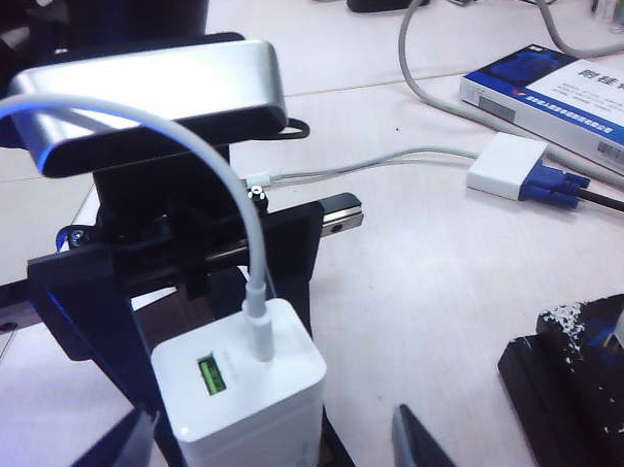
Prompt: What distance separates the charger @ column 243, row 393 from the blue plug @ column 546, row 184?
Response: 281 mm.

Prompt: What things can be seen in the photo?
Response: A white charger, cables, a blue plug in a white adapter, a blue-and-white box, a silver-and-black device and black metal parts.

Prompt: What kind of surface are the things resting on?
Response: They are on a pale, smooth tabletop.

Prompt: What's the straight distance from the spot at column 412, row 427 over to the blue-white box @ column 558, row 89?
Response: 396 mm.

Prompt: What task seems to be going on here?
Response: The gripper seems to be reaching for or handling a white charger with a cable plugged into it.

